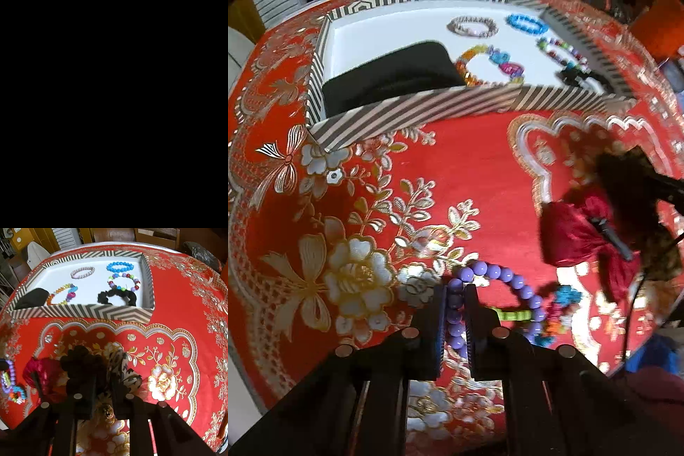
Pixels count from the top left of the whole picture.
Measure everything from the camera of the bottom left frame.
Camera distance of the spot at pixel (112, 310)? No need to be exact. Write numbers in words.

fourteen centimetres

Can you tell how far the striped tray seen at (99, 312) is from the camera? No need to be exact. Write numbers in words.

fifteen centimetres

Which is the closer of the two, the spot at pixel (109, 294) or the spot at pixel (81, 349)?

the spot at pixel (81, 349)

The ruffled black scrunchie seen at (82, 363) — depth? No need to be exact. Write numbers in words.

thirteen centimetres

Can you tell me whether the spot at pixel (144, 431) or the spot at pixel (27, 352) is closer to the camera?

the spot at pixel (144, 431)

